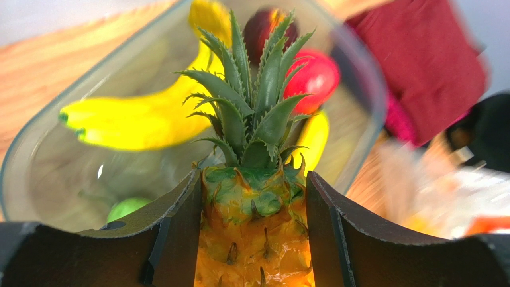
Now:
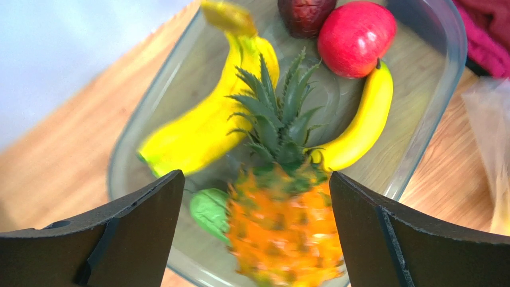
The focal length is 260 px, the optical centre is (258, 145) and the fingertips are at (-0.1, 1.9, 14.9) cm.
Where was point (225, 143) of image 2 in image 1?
[172, 135]
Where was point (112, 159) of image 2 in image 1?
[14, 140]
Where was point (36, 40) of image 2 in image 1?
out of view
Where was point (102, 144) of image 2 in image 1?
[1, 122]
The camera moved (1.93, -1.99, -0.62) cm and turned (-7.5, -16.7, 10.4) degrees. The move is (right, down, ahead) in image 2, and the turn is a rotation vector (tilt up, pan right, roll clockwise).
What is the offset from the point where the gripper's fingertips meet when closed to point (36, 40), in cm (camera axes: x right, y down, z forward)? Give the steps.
Match in image 1: out of view, so can't triangulate
Depth ≈ 24.5 cm
Right of the camera ≈ -21.3 cm
Down from the camera ≈ -10.1 cm
Offset = (right, down, depth) − fingertips = (-21.3, -10.1, 24.5) − (-0.1, 1.9, 14.9) = (-21.2, -12.0, 9.6) cm
Is that point where the fingertips would close? no
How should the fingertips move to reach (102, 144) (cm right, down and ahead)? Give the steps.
Match in image 1: (1, 122)
Lens distortion: small
Corrected for the turn = (1, 122) rotated by (7.5, 16.7, -10.4) degrees = (116, 127)
Parallax in y = 127 − 144 = -17 px
Pixels from centre = 127 − 145 = -18 px
Depth = (focal length × move down − pixels from centre × move ahead) / parallax = (260 × (-1.99) − (-18) × (-0.62)) / (-17) = (-517.4 − 11.16) / (-17) = -528.56 / (-17) = 31.1 cm
Right of the camera ≈ -18.9 cm
Down from the camera ≈ -0.1 cm
Offset = (right, down, depth) − fingertips = (-18.9, -0.1, 31.1) − (-0.1, 1.9, 14.9) = (-18.8, -2.0, 16.2) cm
Is that point where the fingertips would close? no
